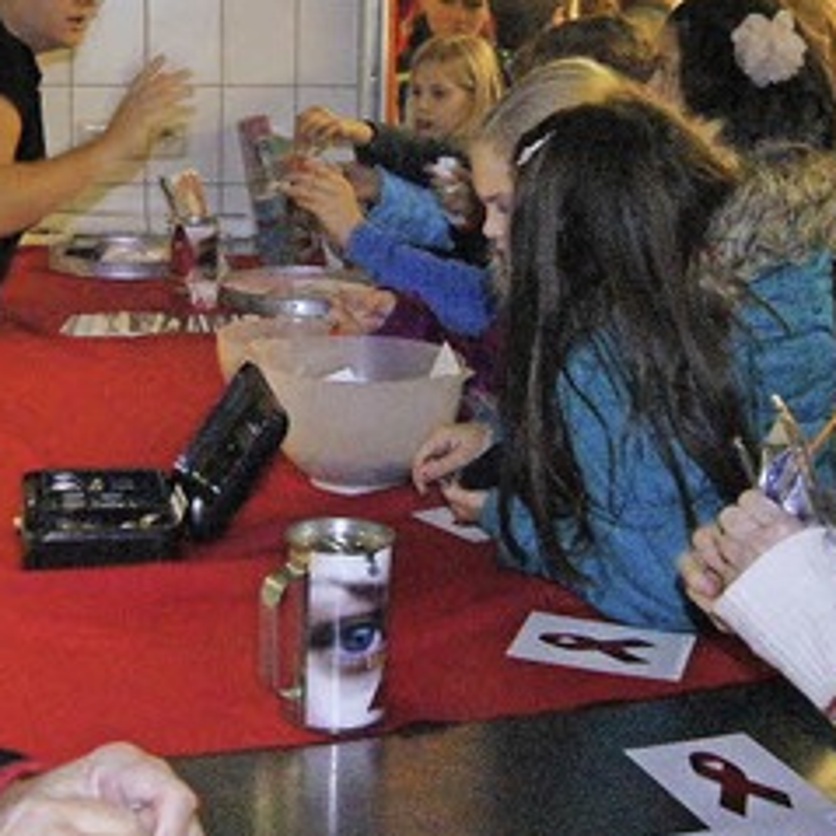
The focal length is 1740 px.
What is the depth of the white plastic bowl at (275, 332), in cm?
265.2
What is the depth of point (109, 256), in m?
4.246
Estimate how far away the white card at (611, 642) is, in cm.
167.6
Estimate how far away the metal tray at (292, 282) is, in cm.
342.4
